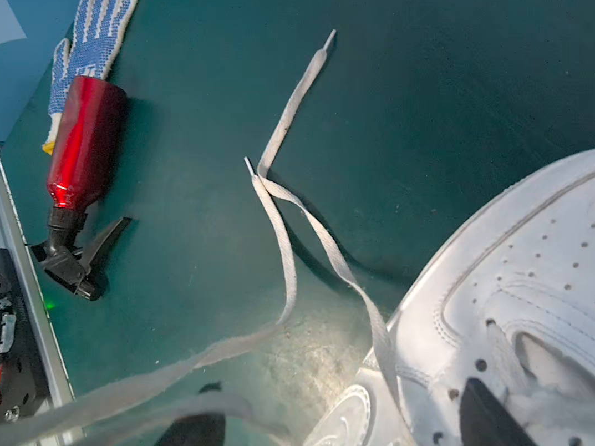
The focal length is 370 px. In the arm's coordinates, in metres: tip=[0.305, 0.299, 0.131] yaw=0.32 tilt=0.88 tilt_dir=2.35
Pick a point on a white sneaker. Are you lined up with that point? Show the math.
White sneaker: at (584, 294)
Where the gripper would land if lowered vertically: (406, 366)
Offset right in the image ≈ 0.064 m
Offset up in the image ≈ 0.023 m
Image right, in the arm's axes = (cos(yaw), sin(yaw)) = (cos(0.32), sin(0.32)) = (0.949, 0.315)
Image up, in the arm's axes = (-sin(yaw), cos(yaw)) = (-0.315, 0.949)
Move = offset right × image right + offset up × image up = 0.064 × (0.949, 0.315) + 0.023 × (-0.315, 0.949) = (0.053, 0.042) m
Goal = tip + move = (0.305, 0.299) + (0.053, 0.042) = (0.358, 0.341) m
Distance to move = √(0.053² + 0.042²) = 0.068 m
Lined up (within 0.02 m)? 0.068 ≥ 0.02, so no
